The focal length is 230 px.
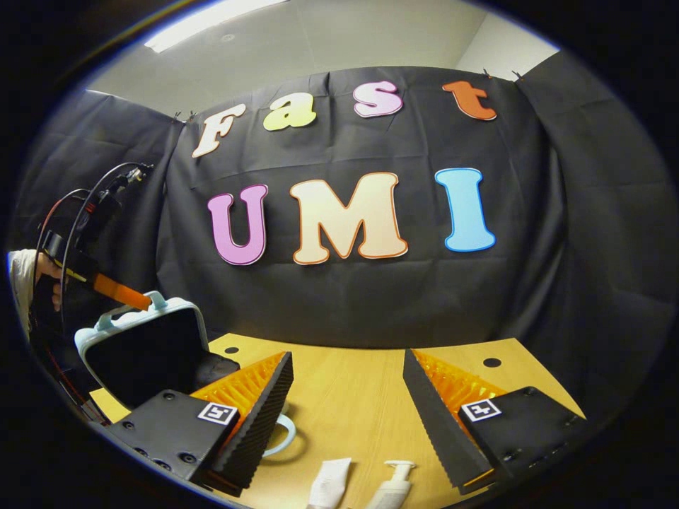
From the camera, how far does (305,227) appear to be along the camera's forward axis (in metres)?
0.77

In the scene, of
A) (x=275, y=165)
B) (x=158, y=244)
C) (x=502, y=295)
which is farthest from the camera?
(x=158, y=244)

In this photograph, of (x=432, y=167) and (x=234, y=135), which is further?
(x=234, y=135)

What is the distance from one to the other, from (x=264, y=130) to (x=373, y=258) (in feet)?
2.56

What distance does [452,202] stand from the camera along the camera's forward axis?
0.66m

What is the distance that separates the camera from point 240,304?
84.8 cm

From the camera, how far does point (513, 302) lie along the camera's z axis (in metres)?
0.61

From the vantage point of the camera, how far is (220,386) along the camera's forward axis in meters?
0.09

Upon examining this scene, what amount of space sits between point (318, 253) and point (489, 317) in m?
0.65

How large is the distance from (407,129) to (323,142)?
0.32 metres

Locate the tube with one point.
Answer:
(328, 483)

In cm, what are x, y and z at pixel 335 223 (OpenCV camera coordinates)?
(-1.3, -11.7, 75.2)

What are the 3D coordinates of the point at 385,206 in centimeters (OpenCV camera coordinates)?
(14.8, -18.0, 71.7)

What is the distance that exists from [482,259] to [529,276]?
0.710ft

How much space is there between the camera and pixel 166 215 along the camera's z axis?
0.94 m

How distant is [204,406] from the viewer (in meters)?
0.06

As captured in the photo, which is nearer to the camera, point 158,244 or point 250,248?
point 250,248

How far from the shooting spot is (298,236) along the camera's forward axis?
779 millimetres
